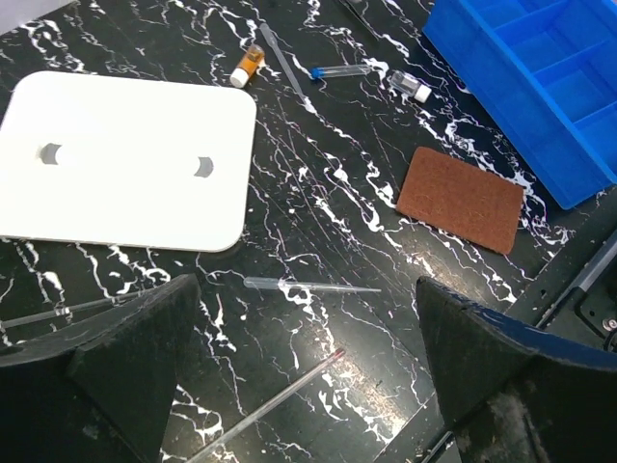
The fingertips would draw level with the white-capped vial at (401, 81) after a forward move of 41 cm.
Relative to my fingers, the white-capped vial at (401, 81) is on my right.
